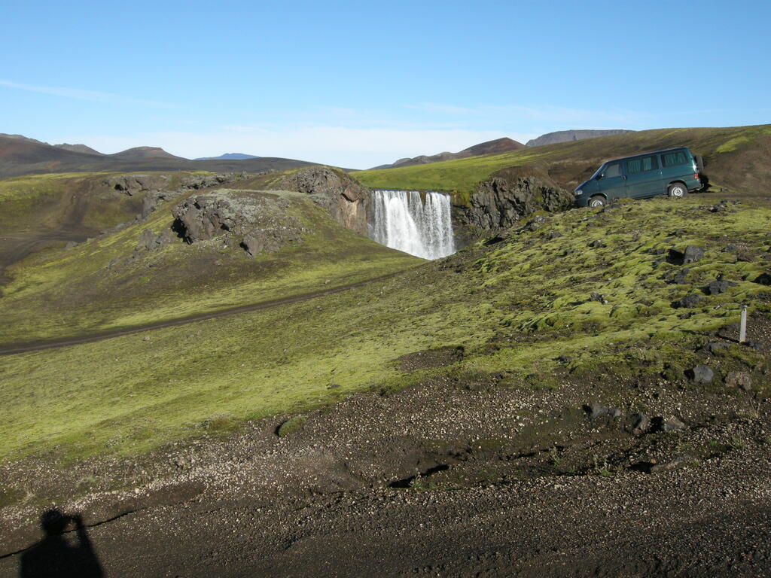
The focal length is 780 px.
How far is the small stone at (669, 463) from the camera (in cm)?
440.0
